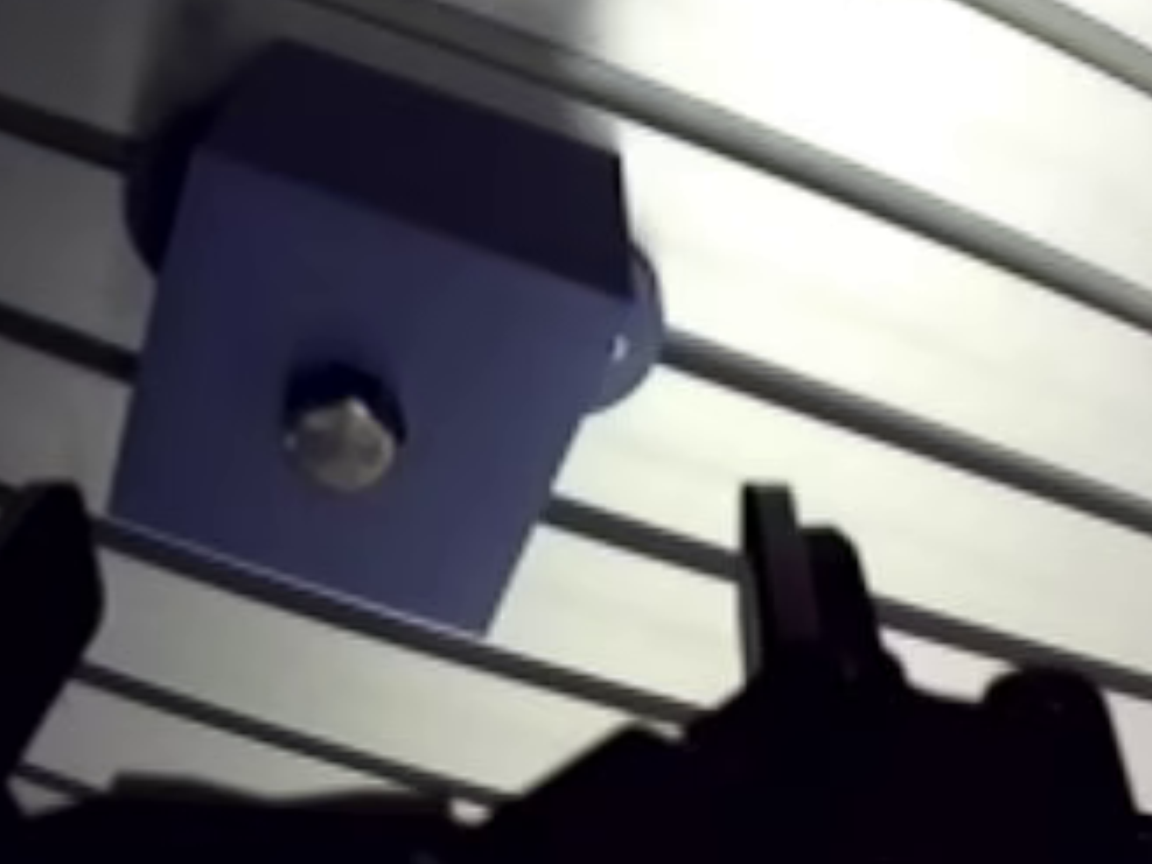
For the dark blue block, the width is 7.3 centimeters.
